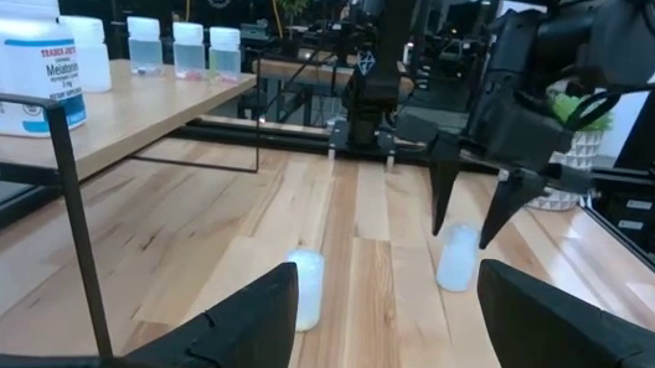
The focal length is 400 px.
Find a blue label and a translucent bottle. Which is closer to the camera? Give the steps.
Blue label: pixel (34, 124), depth ≈ 23.5 cm
Translucent bottle: pixel (189, 31), depth ≈ 42.7 cm
Depths: 23.5 < 42.7
Closer: blue label
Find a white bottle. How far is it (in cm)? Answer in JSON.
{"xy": [20, 45], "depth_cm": 22.1}
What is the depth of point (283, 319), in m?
0.088
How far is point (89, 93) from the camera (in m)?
0.359
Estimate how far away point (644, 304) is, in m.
0.412
